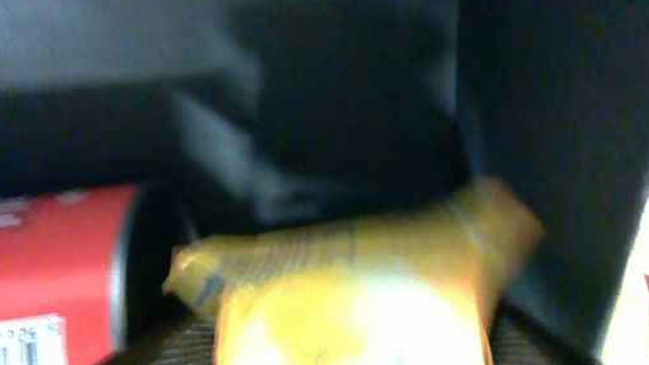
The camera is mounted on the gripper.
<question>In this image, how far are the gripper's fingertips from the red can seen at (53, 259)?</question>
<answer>I'd put it at 62 millimeters.</answer>
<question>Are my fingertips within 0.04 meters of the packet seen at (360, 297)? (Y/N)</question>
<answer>Y.</answer>
